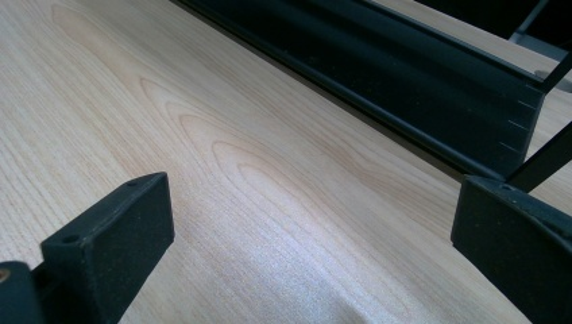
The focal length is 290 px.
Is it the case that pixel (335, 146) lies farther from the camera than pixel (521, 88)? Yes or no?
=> no
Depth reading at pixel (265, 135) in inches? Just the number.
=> 9.3
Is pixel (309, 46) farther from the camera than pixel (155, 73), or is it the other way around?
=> pixel (309, 46)
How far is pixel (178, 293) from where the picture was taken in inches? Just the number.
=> 5.7
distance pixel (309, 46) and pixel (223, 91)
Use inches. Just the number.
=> 4.7
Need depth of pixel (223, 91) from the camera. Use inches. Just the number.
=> 10.5
